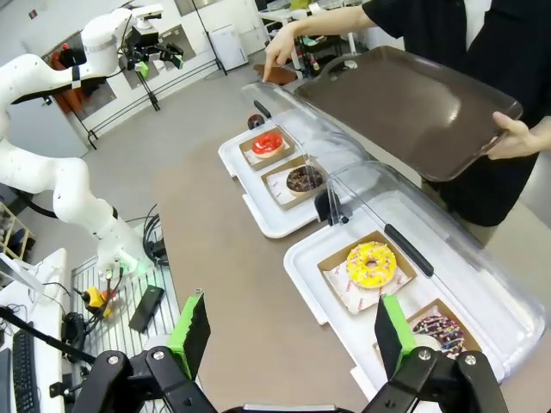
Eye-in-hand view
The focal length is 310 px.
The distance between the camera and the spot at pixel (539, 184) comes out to 148.9 cm.
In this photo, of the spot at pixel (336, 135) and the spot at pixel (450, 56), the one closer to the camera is the spot at pixel (450, 56).
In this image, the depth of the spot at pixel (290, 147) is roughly 87.5 cm.
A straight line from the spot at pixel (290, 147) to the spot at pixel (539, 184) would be 176.0 cm long.
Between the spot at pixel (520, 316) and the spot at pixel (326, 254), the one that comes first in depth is the spot at pixel (520, 316).
